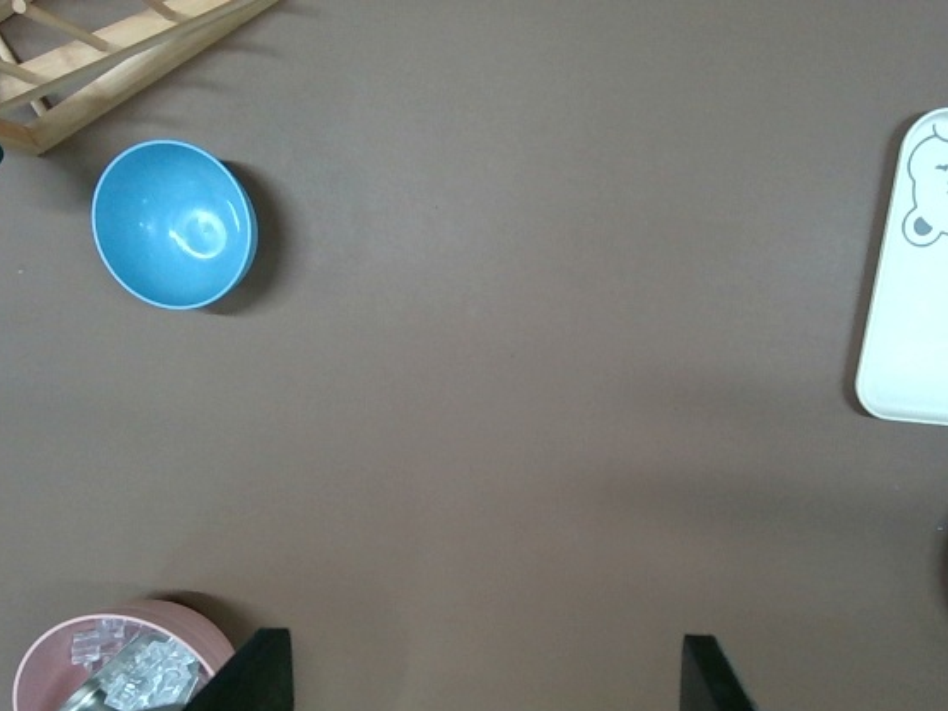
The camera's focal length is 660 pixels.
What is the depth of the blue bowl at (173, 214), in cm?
57.4
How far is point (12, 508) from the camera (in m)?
0.649
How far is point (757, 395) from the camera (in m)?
0.609
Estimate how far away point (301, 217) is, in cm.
59.0
